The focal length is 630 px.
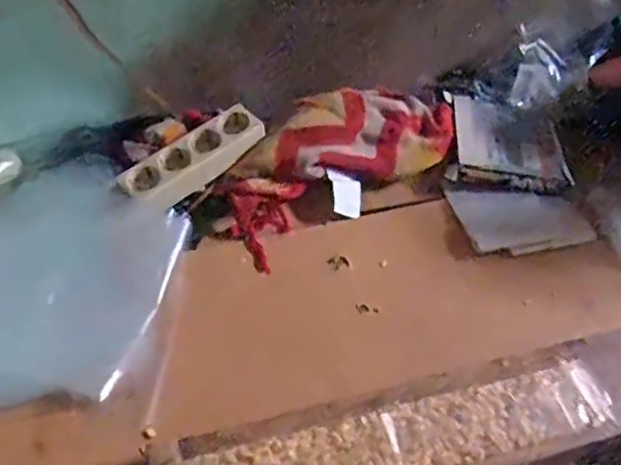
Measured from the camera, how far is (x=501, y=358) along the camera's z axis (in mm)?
654

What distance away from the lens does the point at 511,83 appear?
897 mm

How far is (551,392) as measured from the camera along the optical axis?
0.571 metres

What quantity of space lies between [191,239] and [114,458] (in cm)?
24.7

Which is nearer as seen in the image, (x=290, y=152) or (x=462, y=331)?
(x=462, y=331)

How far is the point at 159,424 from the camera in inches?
23.05

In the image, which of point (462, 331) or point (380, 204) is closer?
point (462, 331)

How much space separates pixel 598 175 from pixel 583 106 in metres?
0.122

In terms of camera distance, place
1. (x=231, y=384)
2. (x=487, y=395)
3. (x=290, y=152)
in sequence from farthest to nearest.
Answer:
(x=290, y=152)
(x=231, y=384)
(x=487, y=395)

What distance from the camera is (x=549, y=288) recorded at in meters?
0.727

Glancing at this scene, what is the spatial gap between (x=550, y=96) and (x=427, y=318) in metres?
0.406

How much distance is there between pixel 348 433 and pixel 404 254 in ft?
0.871

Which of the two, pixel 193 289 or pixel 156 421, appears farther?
pixel 193 289

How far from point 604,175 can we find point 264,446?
0.570m

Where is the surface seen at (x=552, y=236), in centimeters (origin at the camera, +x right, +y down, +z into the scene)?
(29.5, 0.4, 77.3)

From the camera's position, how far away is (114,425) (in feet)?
1.910

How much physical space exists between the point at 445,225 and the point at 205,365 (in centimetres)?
33.6

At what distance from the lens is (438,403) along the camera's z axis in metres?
0.558

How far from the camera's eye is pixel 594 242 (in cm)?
77.3

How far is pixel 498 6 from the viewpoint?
86.4cm

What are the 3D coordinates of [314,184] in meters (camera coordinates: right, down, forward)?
(0.004, -0.058, 0.770)

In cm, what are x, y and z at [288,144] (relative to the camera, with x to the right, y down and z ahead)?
(-2.8, -10.9, 79.3)

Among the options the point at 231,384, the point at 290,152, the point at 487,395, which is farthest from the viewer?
the point at 290,152
